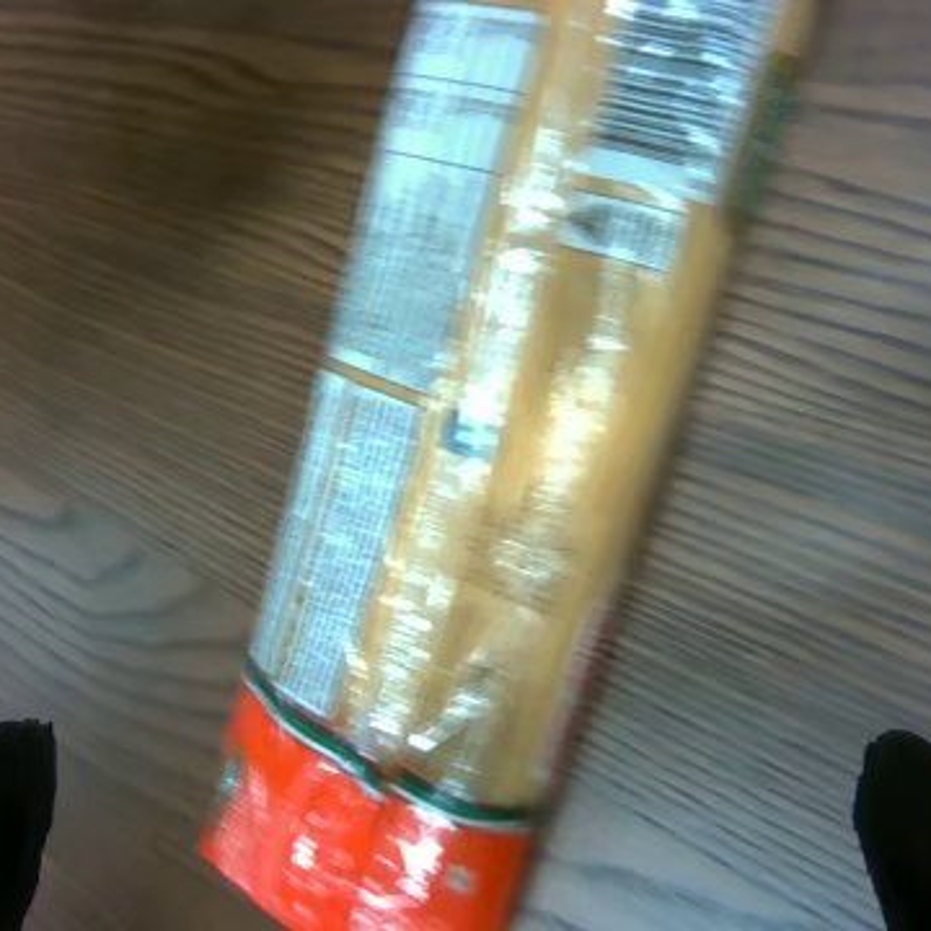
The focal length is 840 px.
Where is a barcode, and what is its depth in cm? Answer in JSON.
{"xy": [689, 42], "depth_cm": 15.5}
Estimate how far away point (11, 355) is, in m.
0.305
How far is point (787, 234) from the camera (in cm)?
17.4
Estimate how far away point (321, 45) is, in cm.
23.6
